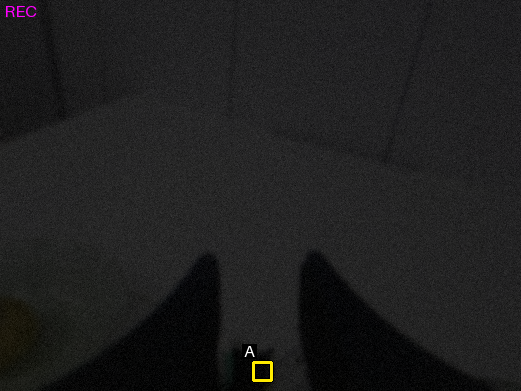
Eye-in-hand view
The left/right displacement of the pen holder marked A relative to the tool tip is 5 mm right.
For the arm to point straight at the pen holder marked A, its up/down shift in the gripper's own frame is 194 mm down.
